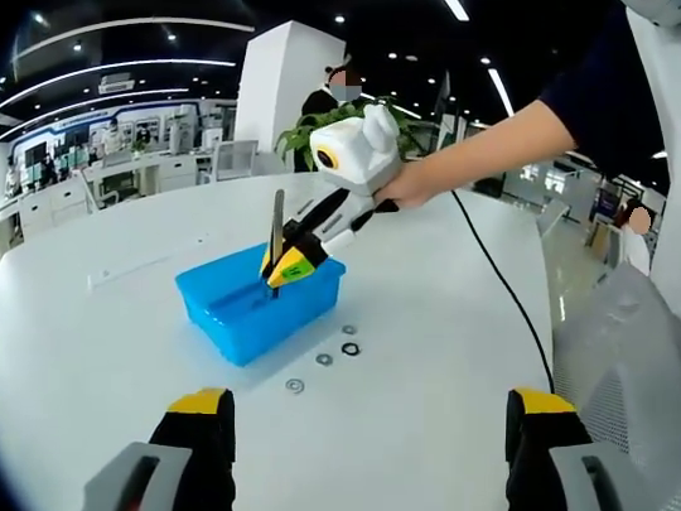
- Estimate depth: the point at (212, 187).
A: 11.3 cm
B: 46.0 cm
C: 92.6 cm
D: 22.8 cm
- C
- Give an estimate of the distance between the point at (276, 481) and the point at (522, 302).
A: 25.7 cm
B: 43.0 cm
C: 9.2 cm
D: 15.3 cm
- B
- Could you figure out which of the point at (270, 91) and the point at (276, 481) is farther away?
A: the point at (276, 481)
B: the point at (270, 91)
- B
- Compute the depth of the point at (458, 169) in camera coordinates.
A: 26.1 cm
B: 51.6 cm
- A
- In this photo, does the point at (576, 217) lie less than 230 cm from the point the shot was taken from?
A: No
B: Yes
- A
- Is the point at (325, 52) further back in the scene than the point at (522, 302)?
A: Yes
B: No
- A
